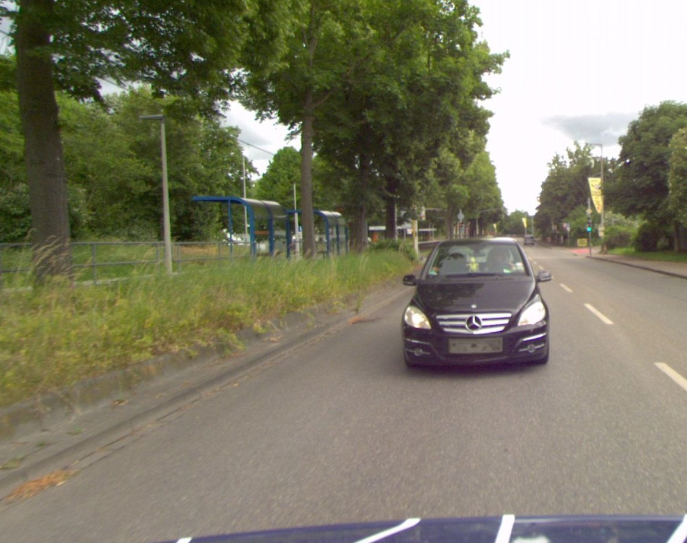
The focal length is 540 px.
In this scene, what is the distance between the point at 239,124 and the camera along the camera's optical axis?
51.0 meters

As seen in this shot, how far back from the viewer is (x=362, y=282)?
1424 centimetres

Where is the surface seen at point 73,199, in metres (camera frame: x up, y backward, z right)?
(3.42, -29.87, -11.57)

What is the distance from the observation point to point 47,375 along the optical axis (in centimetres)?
580

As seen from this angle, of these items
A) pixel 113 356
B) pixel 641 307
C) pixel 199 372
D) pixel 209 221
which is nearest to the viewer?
pixel 113 356

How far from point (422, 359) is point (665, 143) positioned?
1167 inches

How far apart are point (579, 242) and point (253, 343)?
7028 cm

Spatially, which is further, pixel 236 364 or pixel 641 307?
pixel 641 307

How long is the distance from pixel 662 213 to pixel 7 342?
31.1 m

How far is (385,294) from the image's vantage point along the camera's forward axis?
16159 millimetres

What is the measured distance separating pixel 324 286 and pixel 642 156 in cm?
2594

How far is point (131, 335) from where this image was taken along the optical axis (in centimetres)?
659

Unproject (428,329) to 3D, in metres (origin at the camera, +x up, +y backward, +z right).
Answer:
(-0.64, -6.00, 0.99)

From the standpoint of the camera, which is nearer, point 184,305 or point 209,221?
point 184,305

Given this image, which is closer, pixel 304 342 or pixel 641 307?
pixel 304 342

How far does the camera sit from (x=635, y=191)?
101ft

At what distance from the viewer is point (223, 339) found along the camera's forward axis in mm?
8150

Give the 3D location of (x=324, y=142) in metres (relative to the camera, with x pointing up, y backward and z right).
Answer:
(4.26, -18.61, -0.36)

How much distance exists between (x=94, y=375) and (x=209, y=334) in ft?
6.20

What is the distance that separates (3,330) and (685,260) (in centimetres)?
2702

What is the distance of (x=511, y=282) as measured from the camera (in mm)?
6737

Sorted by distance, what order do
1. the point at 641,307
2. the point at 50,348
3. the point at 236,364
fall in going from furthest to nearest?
the point at 641,307, the point at 236,364, the point at 50,348

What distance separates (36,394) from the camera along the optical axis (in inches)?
217
